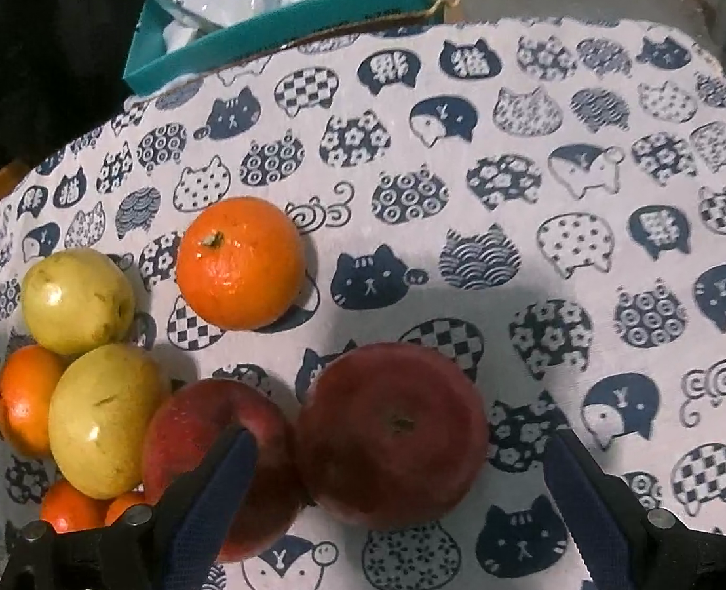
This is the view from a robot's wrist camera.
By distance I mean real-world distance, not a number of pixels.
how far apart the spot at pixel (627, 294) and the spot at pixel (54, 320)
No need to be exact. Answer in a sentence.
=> The spot at pixel (627, 294) and the spot at pixel (54, 320) sit about 29 cm from each other.
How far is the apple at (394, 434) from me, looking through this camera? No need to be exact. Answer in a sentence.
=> From where the picture was taken, the apple at (394, 434) is about 12 cm away.
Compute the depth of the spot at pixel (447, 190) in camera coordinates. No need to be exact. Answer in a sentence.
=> The distance between the lens and the spot at pixel (447, 190) is 21 cm.
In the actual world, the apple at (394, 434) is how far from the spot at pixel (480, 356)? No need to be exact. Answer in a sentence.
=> The Euclidean distance from the apple at (394, 434) to the spot at pixel (480, 356) measures 7 cm.
